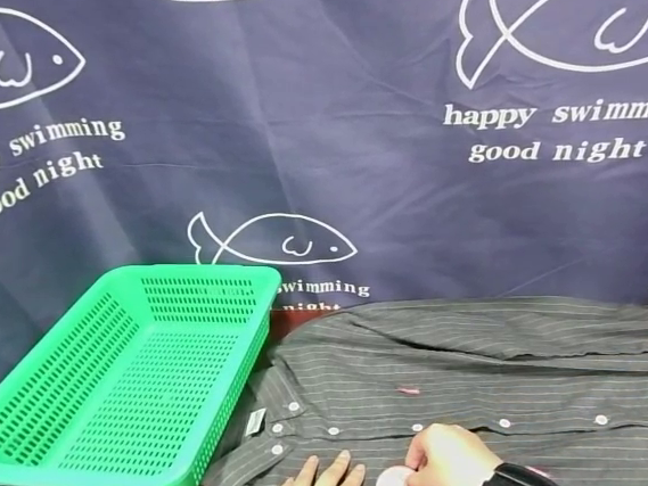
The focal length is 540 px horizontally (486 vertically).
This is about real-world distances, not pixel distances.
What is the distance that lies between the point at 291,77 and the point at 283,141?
0.082 meters

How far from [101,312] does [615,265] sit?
0.688 metres

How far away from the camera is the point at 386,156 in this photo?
0.612 metres

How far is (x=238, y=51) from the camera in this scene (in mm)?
557

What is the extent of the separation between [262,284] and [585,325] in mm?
428

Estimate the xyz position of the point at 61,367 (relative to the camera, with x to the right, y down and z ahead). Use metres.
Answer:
(-0.322, 0.171, 0.693)

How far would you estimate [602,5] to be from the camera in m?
0.461

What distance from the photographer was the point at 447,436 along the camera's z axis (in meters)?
0.473

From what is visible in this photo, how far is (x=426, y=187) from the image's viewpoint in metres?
0.629

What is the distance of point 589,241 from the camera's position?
2.075 ft

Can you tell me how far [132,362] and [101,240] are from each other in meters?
0.193

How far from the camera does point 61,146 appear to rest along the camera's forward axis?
0.695m

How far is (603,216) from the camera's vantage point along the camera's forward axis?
0.601 metres

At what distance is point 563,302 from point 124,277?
0.622 metres

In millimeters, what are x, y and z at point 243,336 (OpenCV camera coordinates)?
(-92, 121, 630)

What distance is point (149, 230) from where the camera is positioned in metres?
0.762

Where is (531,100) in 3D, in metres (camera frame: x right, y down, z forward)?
(0.207, -0.158, 0.522)
